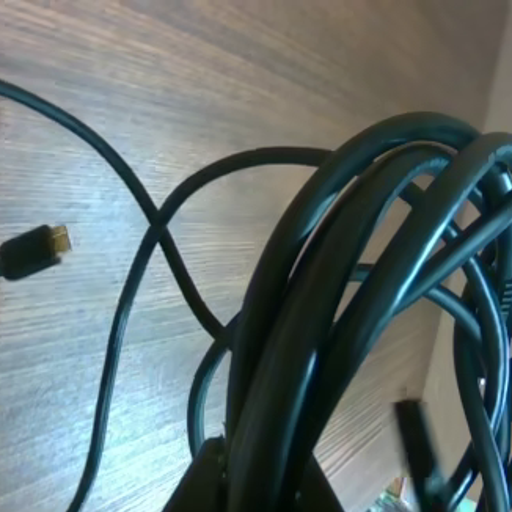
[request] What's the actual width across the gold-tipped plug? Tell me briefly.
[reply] Best guess: 0.016 metres.
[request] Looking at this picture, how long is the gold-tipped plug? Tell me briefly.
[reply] 0.028 metres, roughly.
